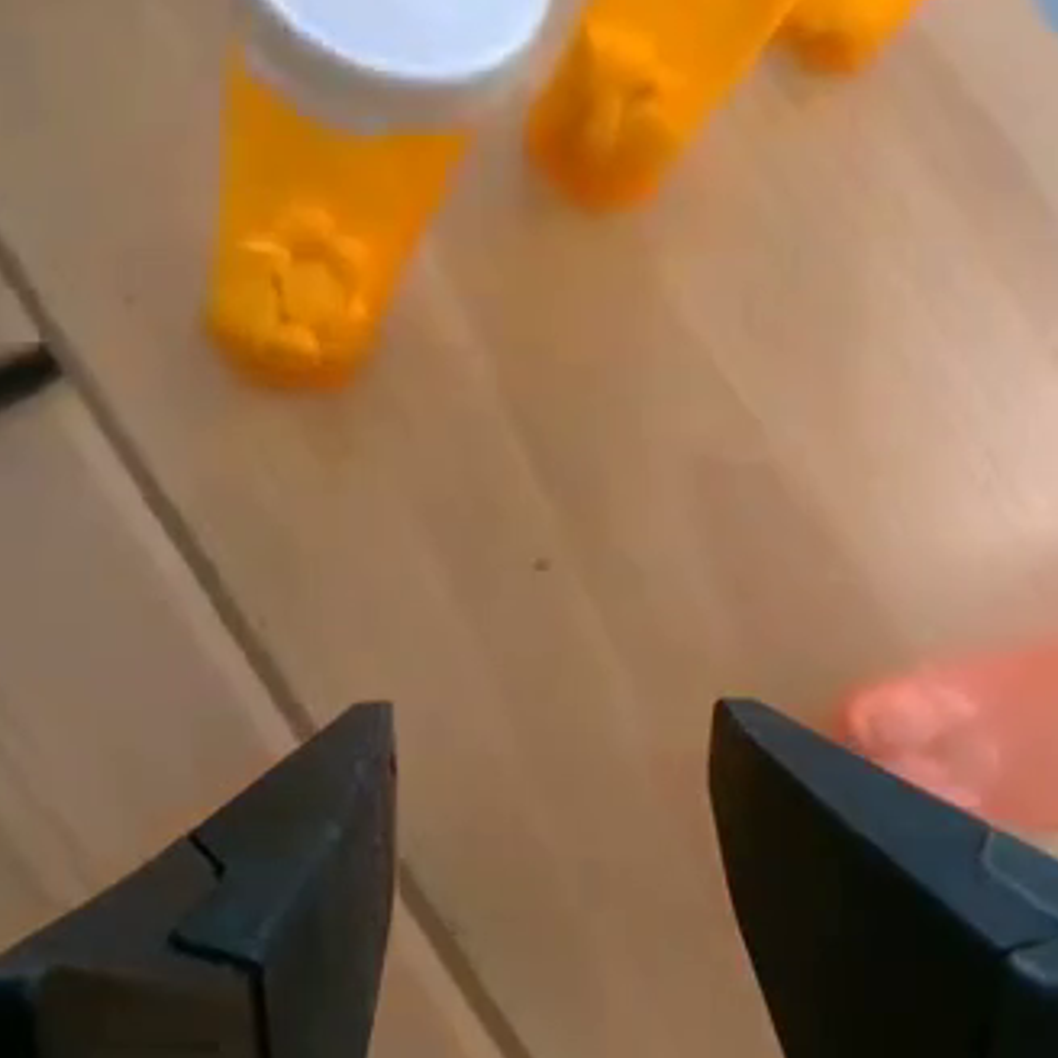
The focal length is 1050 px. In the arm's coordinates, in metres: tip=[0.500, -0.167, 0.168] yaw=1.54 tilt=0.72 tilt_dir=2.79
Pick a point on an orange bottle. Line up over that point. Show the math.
Orange bottle: pixel (340, 175)
Going straight down, the gripper lands at: (506, 767)
Gap right in the image ≈ -0.030 m
Gap up in the image ≈ 0.049 m
Image right, in the arm's axes = (cos(yaw), sin(yaw)) = (cos(1.54), sin(1.54)) = (0.031, 1.000)
Image up, in the arm's axes = (-sin(yaw), cos(yaw)) = (-1.000, 0.031)
Move = gap right * image right + gap up * image up = -0.030 * (0.031, 1.000) + 0.049 * (-1.000, 0.031) = (-0.050, -0.028) m
Target = tip + move = (0.500, -0.167) + (-0.050, -0.028) = (0.450, -0.195) m
Distance to move = sqrt((-0.050)^2 + (-0.028)^2) = 0.057 m
Already lined up (within 0.02 m)? 0.057 >= 0.02, so no
